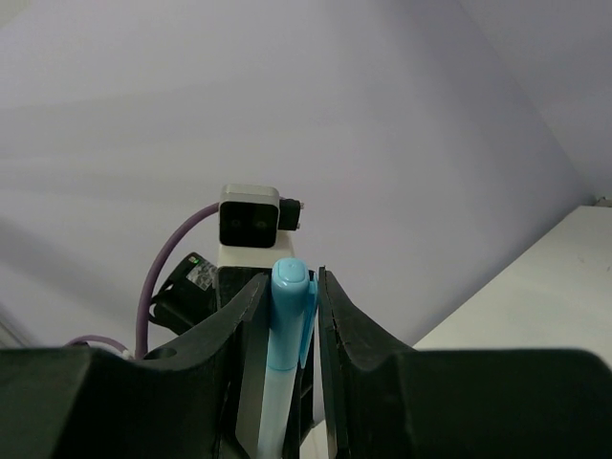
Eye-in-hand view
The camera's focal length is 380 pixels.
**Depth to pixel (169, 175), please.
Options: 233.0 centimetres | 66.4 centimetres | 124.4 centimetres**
66.4 centimetres

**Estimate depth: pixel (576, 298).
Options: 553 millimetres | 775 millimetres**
553 millimetres

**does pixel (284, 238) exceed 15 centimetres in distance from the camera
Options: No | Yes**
Yes

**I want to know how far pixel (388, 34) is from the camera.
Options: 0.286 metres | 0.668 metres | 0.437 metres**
0.668 metres

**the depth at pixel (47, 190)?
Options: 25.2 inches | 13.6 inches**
25.2 inches

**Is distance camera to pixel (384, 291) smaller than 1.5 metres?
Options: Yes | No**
Yes

